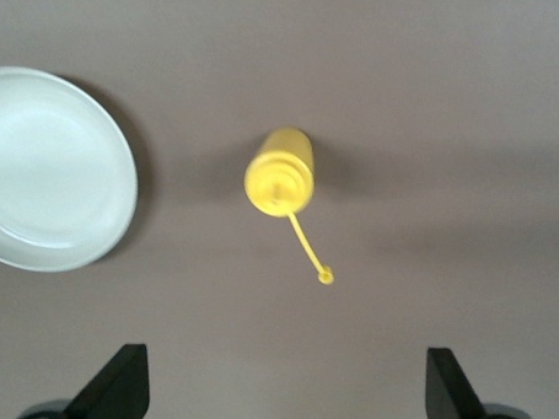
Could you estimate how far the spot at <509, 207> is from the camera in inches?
approximately 18.5 inches

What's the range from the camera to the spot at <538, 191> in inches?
approximately 18.2 inches

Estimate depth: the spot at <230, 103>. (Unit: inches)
approximately 18.0 inches

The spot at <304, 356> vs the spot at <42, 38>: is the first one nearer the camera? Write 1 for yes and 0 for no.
0

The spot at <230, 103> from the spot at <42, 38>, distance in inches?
approximately 7.2 inches

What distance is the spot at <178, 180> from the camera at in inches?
approximately 19.1 inches

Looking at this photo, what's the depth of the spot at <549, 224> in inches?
approximately 18.6 inches

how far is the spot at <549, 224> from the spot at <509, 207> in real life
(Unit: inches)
approximately 1.9 inches

